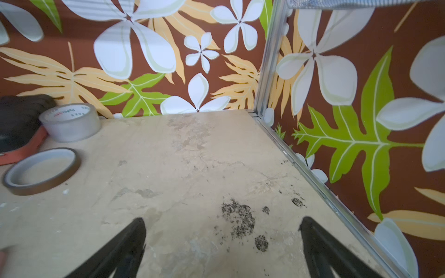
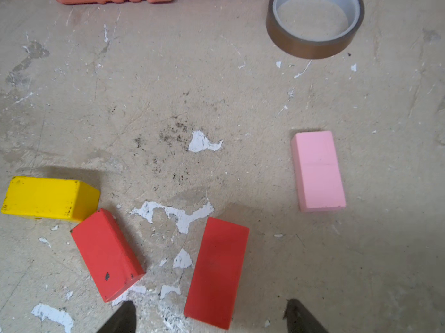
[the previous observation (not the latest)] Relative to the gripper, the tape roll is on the left.
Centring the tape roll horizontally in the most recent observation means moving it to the left.
